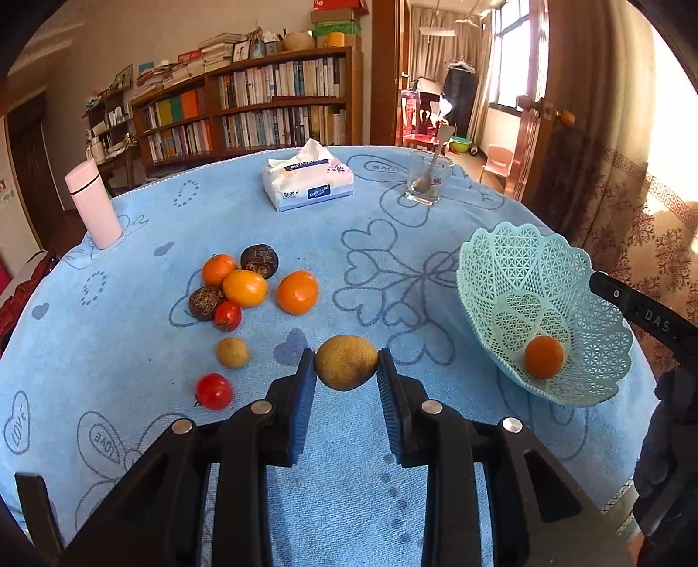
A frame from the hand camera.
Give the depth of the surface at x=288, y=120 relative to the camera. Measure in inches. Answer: 46.1
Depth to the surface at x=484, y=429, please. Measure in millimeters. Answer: 66
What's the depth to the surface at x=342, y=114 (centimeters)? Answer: 107.1
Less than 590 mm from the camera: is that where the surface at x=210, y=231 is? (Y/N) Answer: Y
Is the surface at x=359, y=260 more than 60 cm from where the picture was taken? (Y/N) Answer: N
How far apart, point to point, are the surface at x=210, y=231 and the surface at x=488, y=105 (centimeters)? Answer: 469.2
